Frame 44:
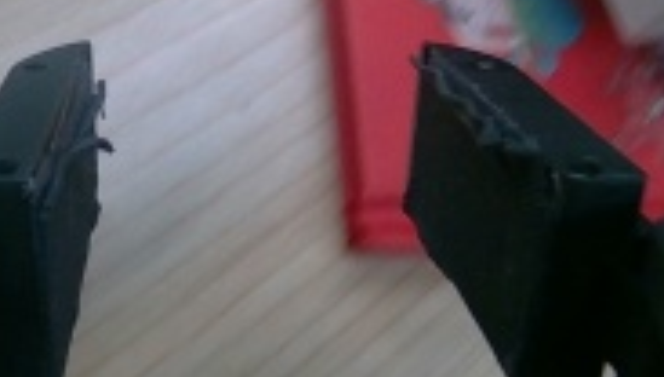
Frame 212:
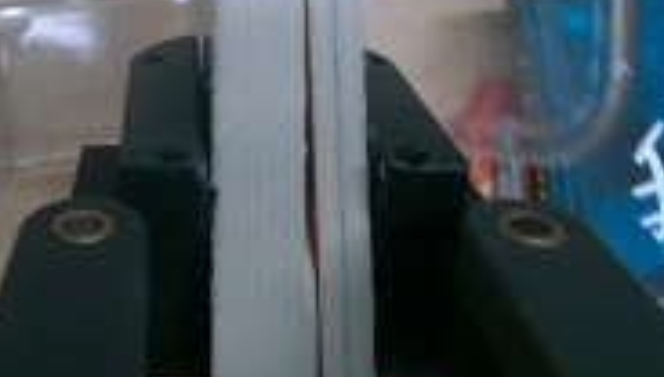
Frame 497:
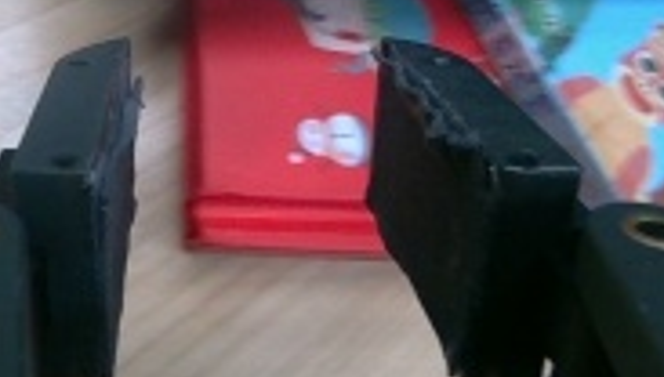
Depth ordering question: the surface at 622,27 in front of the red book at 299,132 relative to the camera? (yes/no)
no
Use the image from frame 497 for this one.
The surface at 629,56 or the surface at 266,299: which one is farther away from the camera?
the surface at 629,56
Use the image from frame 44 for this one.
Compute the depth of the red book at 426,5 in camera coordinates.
15.2 cm
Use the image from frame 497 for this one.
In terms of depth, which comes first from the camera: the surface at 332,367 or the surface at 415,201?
the surface at 415,201
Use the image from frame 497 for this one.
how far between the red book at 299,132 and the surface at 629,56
7.3 cm
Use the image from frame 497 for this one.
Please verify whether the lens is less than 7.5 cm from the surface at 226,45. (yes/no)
no
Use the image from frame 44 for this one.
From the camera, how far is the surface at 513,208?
8.4 cm
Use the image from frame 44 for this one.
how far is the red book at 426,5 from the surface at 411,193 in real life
5.8 cm
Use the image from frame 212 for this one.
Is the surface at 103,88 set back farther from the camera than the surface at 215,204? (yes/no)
yes
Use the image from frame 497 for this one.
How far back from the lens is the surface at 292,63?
14.4 cm
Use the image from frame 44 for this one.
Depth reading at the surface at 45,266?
7.2 cm
